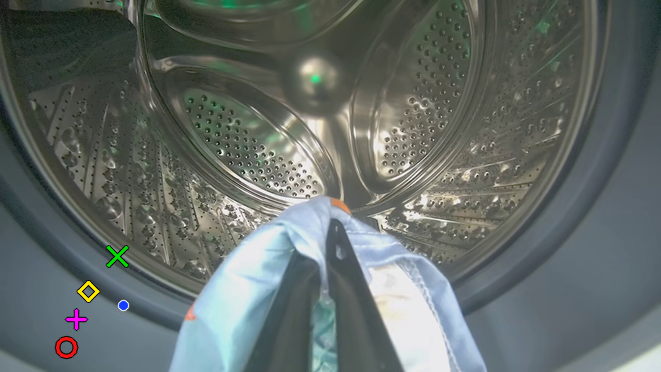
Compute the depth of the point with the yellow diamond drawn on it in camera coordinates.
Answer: 140 millimeters.
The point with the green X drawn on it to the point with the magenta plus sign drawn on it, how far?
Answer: 52 millimeters.
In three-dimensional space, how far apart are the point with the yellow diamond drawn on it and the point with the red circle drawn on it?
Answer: 31 millimeters.
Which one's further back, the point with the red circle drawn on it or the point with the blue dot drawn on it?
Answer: The point with the blue dot drawn on it.
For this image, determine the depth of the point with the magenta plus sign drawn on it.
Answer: 128 millimeters.
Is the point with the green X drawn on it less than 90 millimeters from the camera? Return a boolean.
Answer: False
